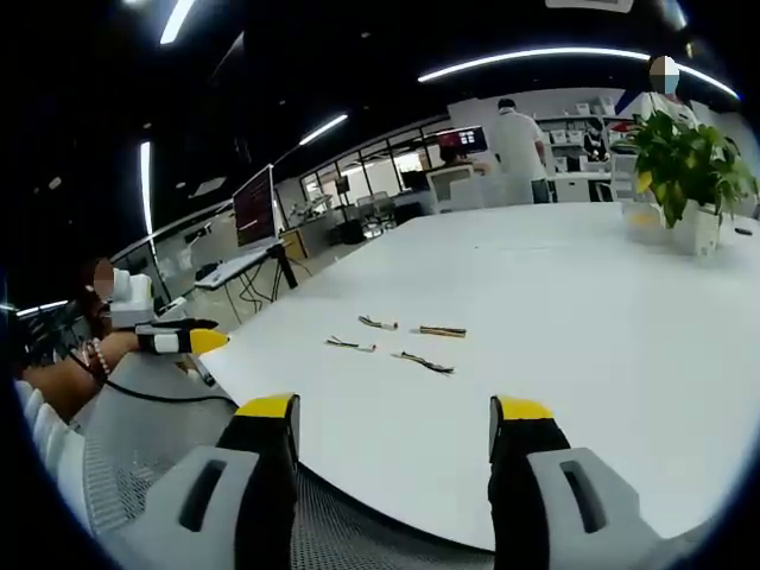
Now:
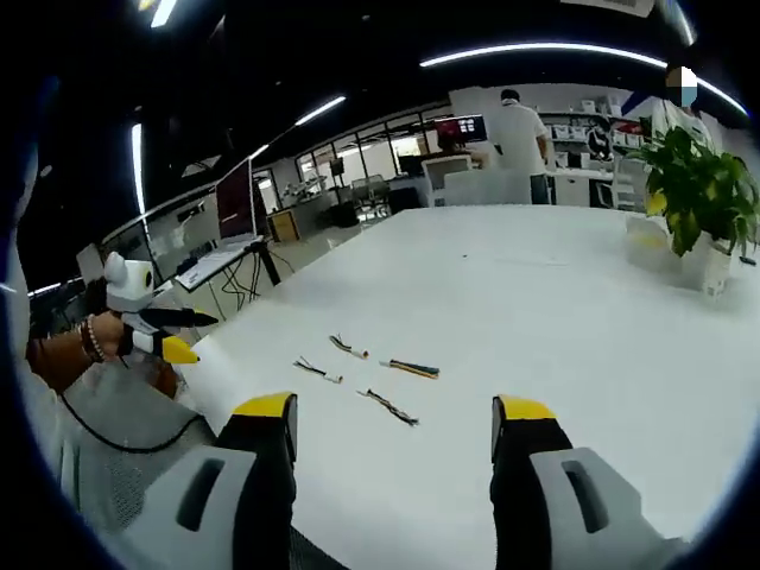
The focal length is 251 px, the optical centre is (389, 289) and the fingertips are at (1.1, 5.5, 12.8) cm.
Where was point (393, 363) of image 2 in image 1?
[423, 329]
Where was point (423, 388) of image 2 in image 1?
[453, 346]
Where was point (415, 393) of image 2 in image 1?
[446, 350]
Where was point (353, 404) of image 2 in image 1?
[386, 365]
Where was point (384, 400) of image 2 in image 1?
[418, 358]
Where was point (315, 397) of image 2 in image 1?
[347, 365]
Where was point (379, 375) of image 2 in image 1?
[410, 340]
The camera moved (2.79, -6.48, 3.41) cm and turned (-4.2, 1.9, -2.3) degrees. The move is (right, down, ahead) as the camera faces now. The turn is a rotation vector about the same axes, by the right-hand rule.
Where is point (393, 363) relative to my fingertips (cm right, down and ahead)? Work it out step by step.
In image 1: (423, 329)
Lens distortion: small
Corrected for the turn = (423, 329) rotated by (4.2, -1.9, 2.3) degrees = (413, 311)
Disparity in y = 311 - 363 = -52 px
Pixels from centre = 311 - 289 = 22 px
Depth = (focal length * move down - pixels from centre * move ahead) / disparity = (251 * (-6.48) - 22 * 3.41) / (-52) = (-1626.48 - 75.02) / (-52) = -1701.5 / (-52) = 32.7 cm
Right of the camera ≈ 0.6 cm
Down from the camera ≈ 10.0 cm
From the fingertips = (right, down, depth) - fingertips = (0.6, 10.0, 32.7) - (1.1, 5.5, 12.8) = (-0.5, 4.5, 19.9) cm
Between the fingers? no
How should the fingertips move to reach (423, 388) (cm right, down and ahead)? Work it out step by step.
In image 1: (453, 346)
Lens distortion: too large to triangulate
Estimated depth ≈ 27.6 cm
Right of the camera ≈ 4.0 cm
Down from the camera ≈ 11.7 cm
From the fingertips = (right, down, depth) - fingertips = (4.0, 11.7, 27.6) - (1.1, 5.5, 12.8) = (2.9, 6.2, 14.8) cm
Between the fingers? no
